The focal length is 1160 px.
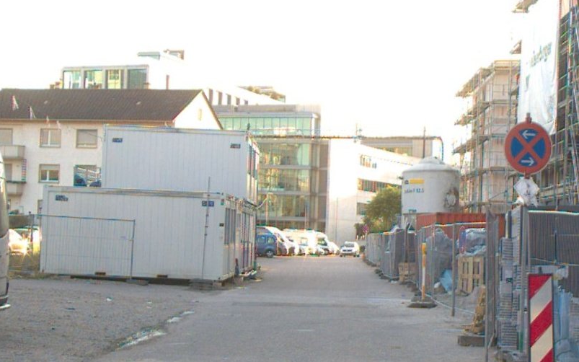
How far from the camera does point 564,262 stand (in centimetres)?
1616

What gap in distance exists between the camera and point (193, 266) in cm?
3890

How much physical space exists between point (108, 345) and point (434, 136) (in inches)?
1603

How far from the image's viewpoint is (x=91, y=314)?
22893 millimetres

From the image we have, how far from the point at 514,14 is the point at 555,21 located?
40.8ft

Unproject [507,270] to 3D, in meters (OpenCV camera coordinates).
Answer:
(3.29, 1.29, 17.39)

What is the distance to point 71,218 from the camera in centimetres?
3911

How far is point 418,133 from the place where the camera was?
57.1 m

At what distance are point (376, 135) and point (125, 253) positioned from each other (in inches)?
821

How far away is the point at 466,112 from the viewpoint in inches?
3130

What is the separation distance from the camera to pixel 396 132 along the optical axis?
57.0 m

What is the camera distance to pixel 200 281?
124ft

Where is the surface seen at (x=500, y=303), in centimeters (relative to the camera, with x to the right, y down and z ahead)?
(319, 176, 1745)

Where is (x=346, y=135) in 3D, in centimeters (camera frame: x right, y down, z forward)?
(279, -210, 5700)

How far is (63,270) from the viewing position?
1537 inches
